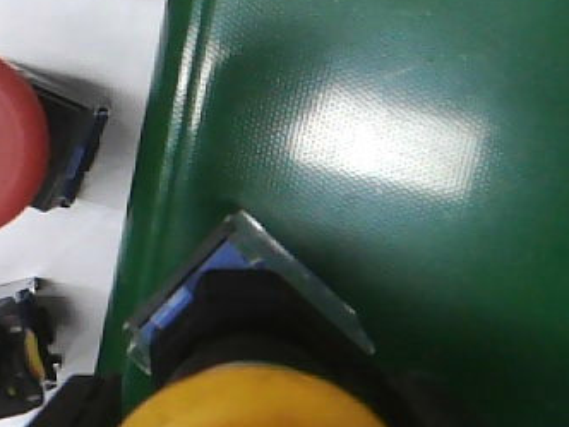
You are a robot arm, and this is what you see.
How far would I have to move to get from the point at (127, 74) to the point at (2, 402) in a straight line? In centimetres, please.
9.3
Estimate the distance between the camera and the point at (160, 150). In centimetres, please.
17.1
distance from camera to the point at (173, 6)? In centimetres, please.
17.2
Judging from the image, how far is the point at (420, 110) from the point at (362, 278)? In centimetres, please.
3.6
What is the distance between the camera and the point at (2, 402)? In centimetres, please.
20.5
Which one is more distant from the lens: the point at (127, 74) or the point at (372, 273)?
point at (127, 74)
